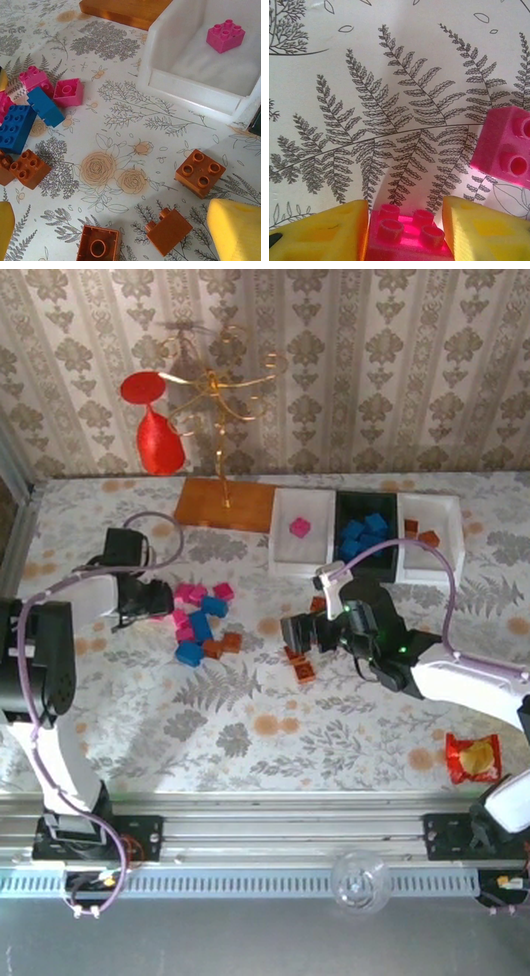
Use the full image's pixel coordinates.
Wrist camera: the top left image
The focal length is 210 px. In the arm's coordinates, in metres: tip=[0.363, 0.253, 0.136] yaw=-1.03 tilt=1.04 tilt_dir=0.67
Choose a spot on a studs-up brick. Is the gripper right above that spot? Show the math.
Studs-up brick: at (200, 173)
Going straight down, the gripper lands at: (138, 241)
Offset right in the picture ≈ 0.062 m
Offset up in the picture ≈ 0.049 m
Picture right, in the arm's axes = (cos(yaw), sin(yaw)) = (cos(-1.03), sin(-1.03)) = (0.515, -0.857)
Picture up, in the arm's axes = (-sin(yaw), cos(yaw)) = (0.857, 0.515)
Move = offset right · picture right + offset up · picture up = 0.062 · (0.515, -0.857) + 0.049 · (0.857, 0.515) = (0.074, -0.028) m
Goal = tip + move = (0.363, 0.253) + (0.074, -0.028) = (0.437, 0.225) m
Distance to move = √(0.074² + (-0.028)²) = 0.079 m
Lined up (within 0.02 m)? 0.079 ≥ 0.02, so no
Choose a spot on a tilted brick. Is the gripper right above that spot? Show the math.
Tilted brick: at (168, 230)
Going straight down, the gripper lands at: (138, 241)
Offset right in the picture ≈ 0.026 m
Offset up in the picture ≈ 0.003 m
Picture right, in the arm's axes = (cos(yaw), sin(yaw)) = (cos(-1.03), sin(-1.03)) = (0.515, -0.857)
Picture up, in the arm's axes = (-sin(yaw), cos(yaw)) = (0.857, 0.515)
Move = offset right · picture right + offset up · picture up = 0.026 · (0.515, -0.857) + 0.003 · (0.857, 0.515) = (0.016, -0.021) m
Goal = tip + move = (0.363, 0.253) + (0.016, -0.021) = (0.379, 0.232) m
Distance to move = √(0.016² + (-0.021)²) = 0.026 m
Lined up (within 0.02 m)? 0.026 ≥ 0.02, so no
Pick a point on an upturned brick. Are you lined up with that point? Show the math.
Upturned brick: at (97, 245)
Going straight down, the gripper lands at: (138, 241)
Offset right in the picture ≈ -0.033 m
Offset up in the picture ≈ -0.003 m
Picture right, in the arm's axes = (cos(yaw), sin(yaw)) = (cos(-1.03), sin(-1.03)) = (0.515, -0.857)
Picture up, in the arm's axes = (-sin(yaw), cos(yaw)) = (0.857, 0.515)
Move = offset right · picture right + offset up · picture up = -0.033 · (0.515, -0.857) + (-0.003) · (0.857, 0.515) = (-0.020, 0.027) m
Goal = tip + move = (0.363, 0.253) + (-0.020, 0.027) = (0.343, 0.280) m
Distance to move = √((-0.020)² + 0.027²) = 0.034 m
Lined up (within 0.02 m)? 0.034 ≥ 0.02, so no
